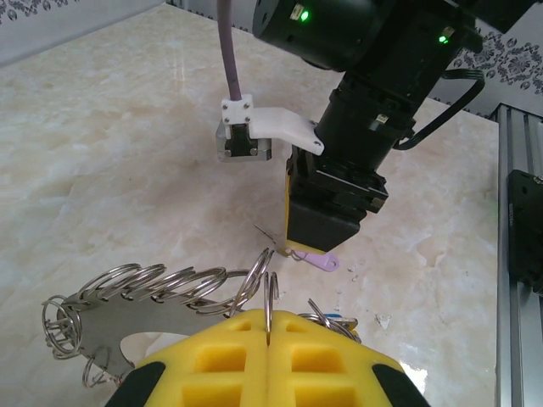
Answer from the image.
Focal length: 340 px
[request] I'd like the distance from the camera to pixel <244, 318>. (Unit: centimetres) Answer in JSON.
[reply] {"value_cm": 8.4}
[request] In this picture, how far from the camera is pixel <485, 386>, in centimetres? Answer in JSON.
[reply] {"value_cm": 27.7}
[request] If you stretched a string from pixel <244, 318> straight to pixel <487, 377>, how long would it be, in centimetres? Answer in JSON.
[reply] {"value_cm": 30.1}
[request] Estimate depth: pixel <255, 374>. (Unit: centimetres) Answer in JSON.
[reply] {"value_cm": 6.1}
